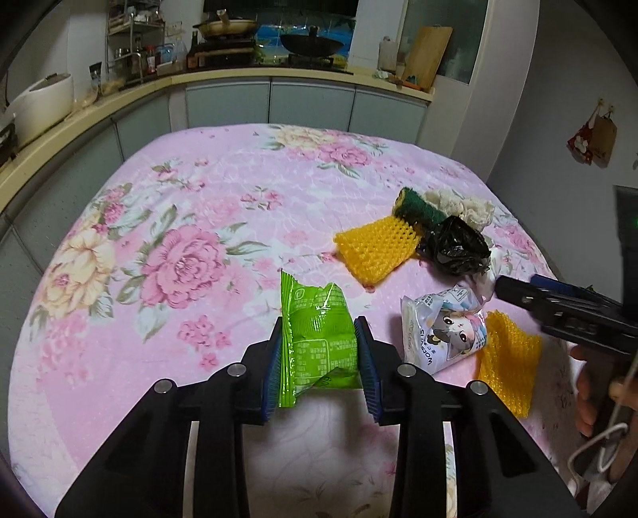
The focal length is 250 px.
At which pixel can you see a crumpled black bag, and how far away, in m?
(456,247), 0.185 m

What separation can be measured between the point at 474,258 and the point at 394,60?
60.48 inches

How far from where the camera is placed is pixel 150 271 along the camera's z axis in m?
0.162

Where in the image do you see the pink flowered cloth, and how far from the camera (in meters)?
(199, 207), 0.217 meters

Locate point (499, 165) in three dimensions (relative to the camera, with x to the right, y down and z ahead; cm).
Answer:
(179.0, -98.6, 180.8)

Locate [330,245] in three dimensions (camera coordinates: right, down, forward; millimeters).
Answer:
(10, -17, 209)

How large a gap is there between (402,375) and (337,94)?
1.098 metres

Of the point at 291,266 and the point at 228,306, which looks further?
the point at 291,266

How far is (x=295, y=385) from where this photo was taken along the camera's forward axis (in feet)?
0.293

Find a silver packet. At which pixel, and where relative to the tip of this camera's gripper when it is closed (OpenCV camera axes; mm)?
[442, 334], offset (79, 10, 8)

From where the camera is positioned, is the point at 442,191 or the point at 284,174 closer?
the point at 442,191

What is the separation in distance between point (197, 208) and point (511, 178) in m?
2.563

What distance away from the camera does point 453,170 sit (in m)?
0.393

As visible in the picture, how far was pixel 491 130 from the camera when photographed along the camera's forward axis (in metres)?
0.769

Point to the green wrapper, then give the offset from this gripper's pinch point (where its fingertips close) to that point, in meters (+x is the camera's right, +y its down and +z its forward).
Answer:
(315, 338), offset (-0.001, -0.005, -0.034)

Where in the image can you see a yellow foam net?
(506, 366)

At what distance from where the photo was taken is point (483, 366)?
13.7 cm

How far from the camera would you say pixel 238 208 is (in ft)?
0.730

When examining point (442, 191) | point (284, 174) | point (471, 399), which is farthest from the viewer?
point (284, 174)

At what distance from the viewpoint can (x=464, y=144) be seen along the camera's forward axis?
0.828 metres

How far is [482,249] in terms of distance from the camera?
17.6cm

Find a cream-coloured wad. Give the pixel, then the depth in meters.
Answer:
[462,207], 0.222 meters

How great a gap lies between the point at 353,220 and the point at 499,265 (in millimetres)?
148
